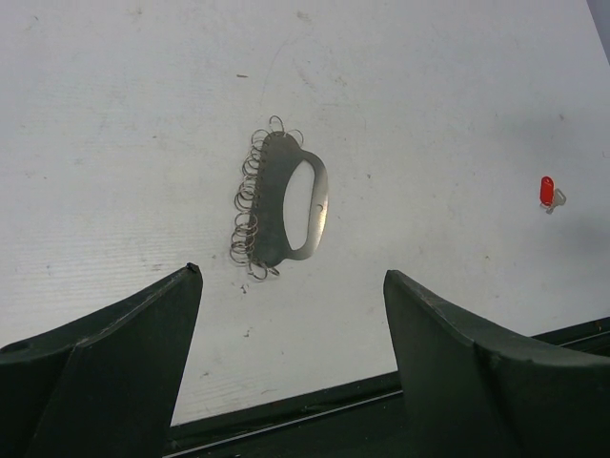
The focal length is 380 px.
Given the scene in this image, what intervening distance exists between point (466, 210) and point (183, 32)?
40.2 centimetres

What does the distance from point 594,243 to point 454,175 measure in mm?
262

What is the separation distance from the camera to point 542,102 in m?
0.59

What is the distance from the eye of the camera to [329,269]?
0.40 m

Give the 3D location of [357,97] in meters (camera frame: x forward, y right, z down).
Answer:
(0.470, 0.069, -0.170)

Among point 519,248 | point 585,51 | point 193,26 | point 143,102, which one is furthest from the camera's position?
point 585,51

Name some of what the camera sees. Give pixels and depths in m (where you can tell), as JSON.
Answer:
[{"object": "keyring", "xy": [287, 205]}, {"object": "key", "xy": [547, 191], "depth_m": 0.547}]

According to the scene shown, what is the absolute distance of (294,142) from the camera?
423 mm

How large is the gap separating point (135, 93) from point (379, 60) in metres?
0.31

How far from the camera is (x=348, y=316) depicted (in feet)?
1.30

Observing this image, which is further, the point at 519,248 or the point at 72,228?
the point at 519,248

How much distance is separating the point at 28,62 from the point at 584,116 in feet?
2.57

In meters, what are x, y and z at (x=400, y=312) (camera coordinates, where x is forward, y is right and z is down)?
(0.123, 0.032, 0.026)

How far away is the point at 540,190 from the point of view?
54.3 cm

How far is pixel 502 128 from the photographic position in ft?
1.79

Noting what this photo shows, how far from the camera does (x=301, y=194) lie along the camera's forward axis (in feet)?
1.35

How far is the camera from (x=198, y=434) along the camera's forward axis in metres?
0.33

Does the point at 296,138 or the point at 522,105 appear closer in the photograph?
the point at 296,138
